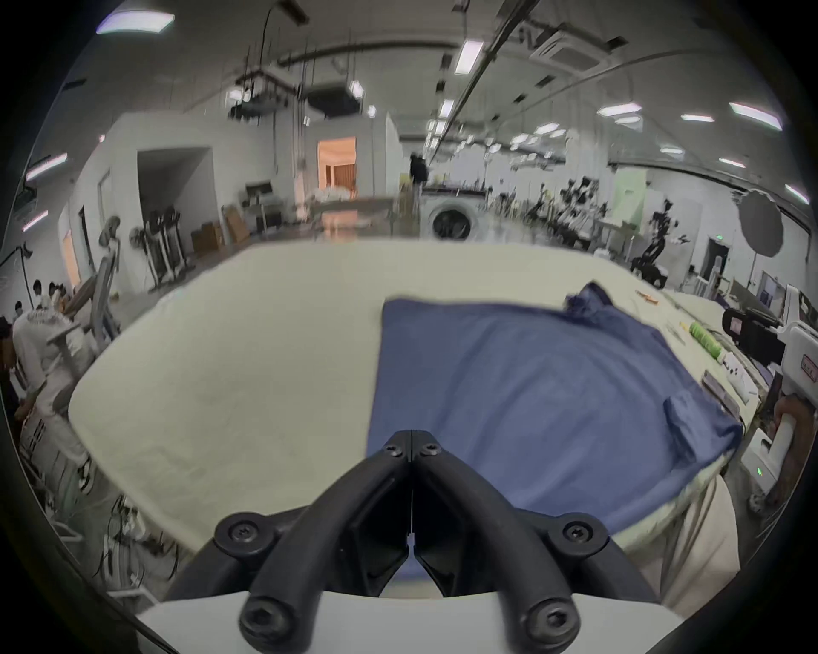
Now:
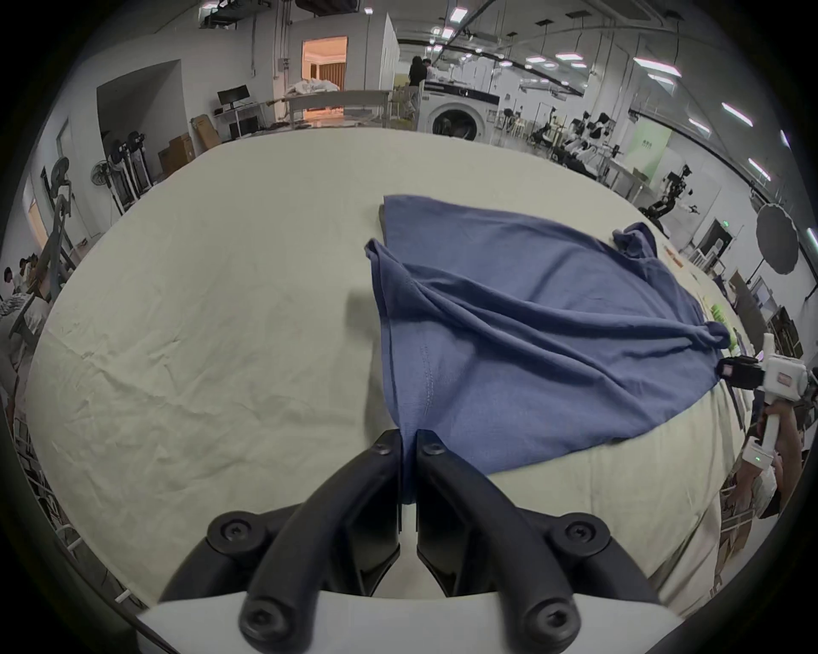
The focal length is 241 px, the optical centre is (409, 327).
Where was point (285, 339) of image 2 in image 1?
[325, 384]
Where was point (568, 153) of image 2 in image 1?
[562, 224]
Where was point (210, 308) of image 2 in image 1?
[276, 367]
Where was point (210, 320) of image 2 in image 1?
[277, 373]
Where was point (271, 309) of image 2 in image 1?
[317, 369]
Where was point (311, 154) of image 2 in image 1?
[333, 265]
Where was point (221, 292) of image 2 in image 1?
[283, 358]
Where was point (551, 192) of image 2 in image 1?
[519, 276]
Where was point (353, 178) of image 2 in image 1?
[365, 287]
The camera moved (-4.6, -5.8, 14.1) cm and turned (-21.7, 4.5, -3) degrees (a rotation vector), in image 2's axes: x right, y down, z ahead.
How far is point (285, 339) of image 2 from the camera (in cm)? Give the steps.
Same point in image 1: (325, 384)
Lens distortion: too large to triangulate
Estimated depth: about 17.2 cm
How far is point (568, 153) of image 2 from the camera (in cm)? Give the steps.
Same point in image 1: (562, 224)
Lens distortion: too large to triangulate
Estimated depth: about 333.4 cm
